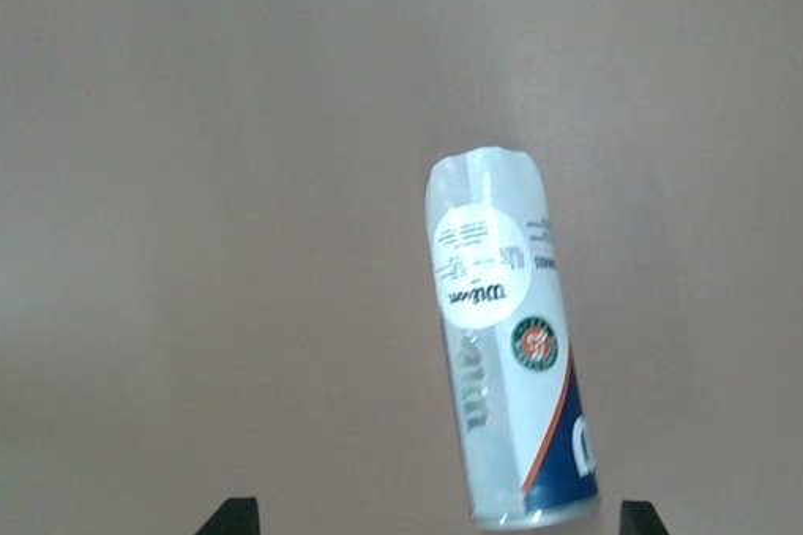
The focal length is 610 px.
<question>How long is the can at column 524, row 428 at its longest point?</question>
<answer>Roughly 21.2 centimeters.</answer>
